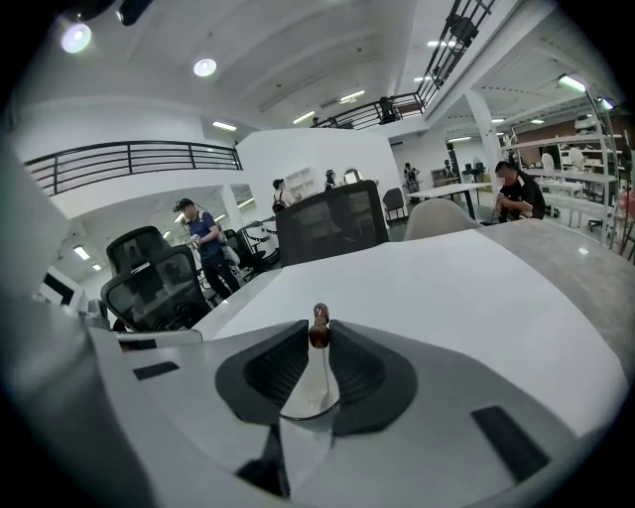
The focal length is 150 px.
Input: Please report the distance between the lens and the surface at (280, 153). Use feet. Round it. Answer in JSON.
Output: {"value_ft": 10}
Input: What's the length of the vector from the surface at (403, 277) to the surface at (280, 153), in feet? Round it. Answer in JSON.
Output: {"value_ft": 12}
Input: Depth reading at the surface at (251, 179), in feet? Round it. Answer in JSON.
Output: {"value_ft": 11}
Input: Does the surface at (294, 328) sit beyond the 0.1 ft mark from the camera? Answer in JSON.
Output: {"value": true}
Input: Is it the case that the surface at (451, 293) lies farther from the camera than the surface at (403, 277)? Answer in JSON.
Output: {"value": false}
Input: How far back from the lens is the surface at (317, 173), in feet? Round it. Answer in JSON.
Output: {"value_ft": 10}
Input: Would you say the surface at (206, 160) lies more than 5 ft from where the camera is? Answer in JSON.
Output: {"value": true}
